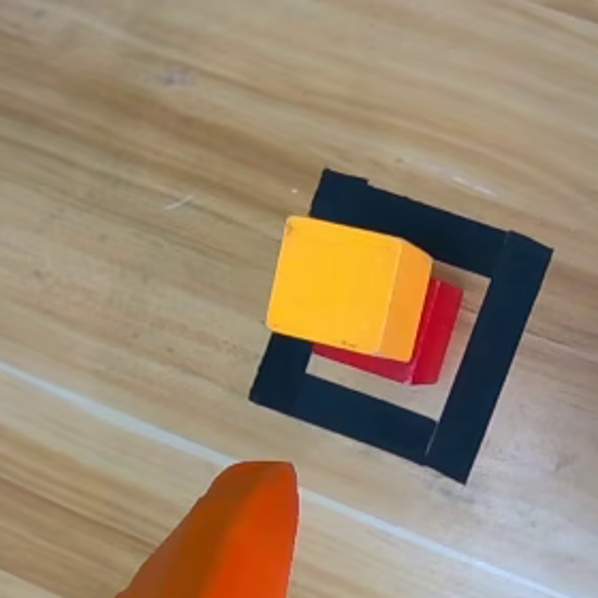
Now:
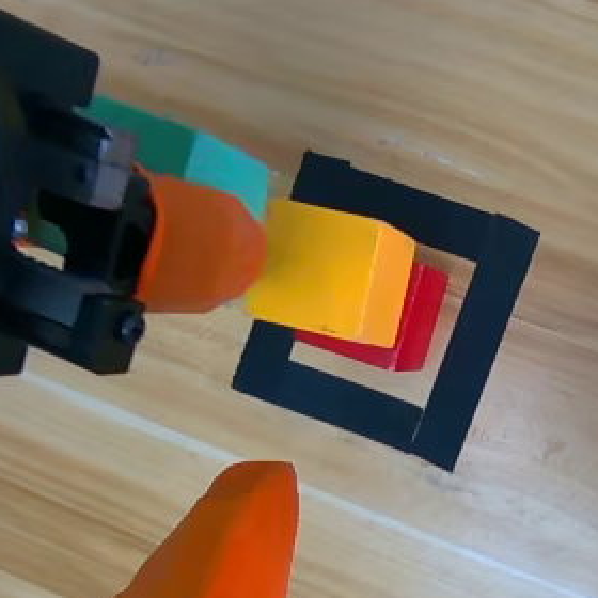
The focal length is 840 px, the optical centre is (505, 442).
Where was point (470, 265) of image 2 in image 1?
[485, 281]
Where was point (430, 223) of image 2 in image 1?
[445, 240]
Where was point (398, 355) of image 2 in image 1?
[414, 369]
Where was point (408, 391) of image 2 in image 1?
[423, 404]
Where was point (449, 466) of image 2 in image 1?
[462, 478]
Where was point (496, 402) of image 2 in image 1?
[509, 416]
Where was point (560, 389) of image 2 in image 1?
[572, 403]
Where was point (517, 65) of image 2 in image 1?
[532, 86]
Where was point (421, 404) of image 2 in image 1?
[435, 417]
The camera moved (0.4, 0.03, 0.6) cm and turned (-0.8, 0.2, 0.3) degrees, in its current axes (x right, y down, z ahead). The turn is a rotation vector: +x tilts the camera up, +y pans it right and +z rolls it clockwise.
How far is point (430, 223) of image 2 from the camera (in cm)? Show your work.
Same point in image 1: (445, 240)
Lens distortion: small
With the camera's turn undone = (445, 240) rotated by (0.8, -0.2, -0.3) degrees = (441, 228)
Disparity in x = 441 − 430 = 11 px
Pixels from centre = 441 − 505 = -64 px
Depth = (focal length × move right − pixels from centre × move ahead) ÷ disparity = (840 × 0.4 − (-64) × 0.6) ÷ 11 = (336 − (-38.4)) ÷ 11 = 374.4 ÷ 11 = 34.0 cm
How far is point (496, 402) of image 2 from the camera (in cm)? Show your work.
Same point in image 1: (509, 416)
Lens distortion: small
With the camera's turn undone = (509, 416) rotated by (0.8, -0.2, -0.3) degrees = (506, 404)
Disparity in x = 506 − 496 = 10 px
Pixels from centre = 506 − 505 = 1 px
Depth = (focal length × move right − pixels from centre × move ahead) ÷ disparity = (840 × 0.4 − 1 × 0.6) ÷ 10 = (336 − 0.6) ÷ 10 = 335.4 ÷ 10 = 33.5 cm
